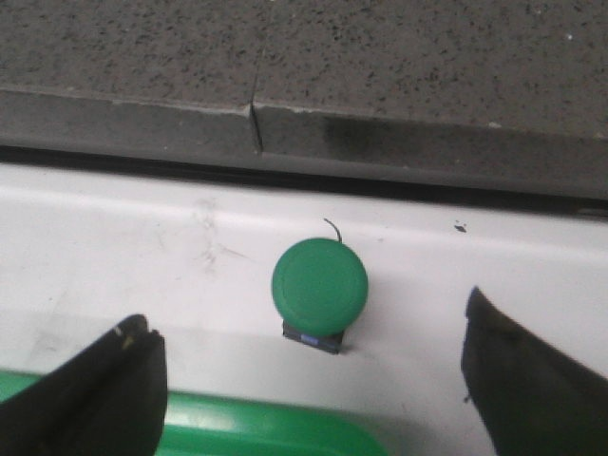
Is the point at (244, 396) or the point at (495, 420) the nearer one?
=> point at (495, 420)
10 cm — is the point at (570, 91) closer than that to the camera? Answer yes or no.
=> no
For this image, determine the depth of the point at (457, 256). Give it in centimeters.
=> 26.3
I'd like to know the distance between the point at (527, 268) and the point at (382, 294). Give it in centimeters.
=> 8.2
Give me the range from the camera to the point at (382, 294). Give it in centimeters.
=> 25.4
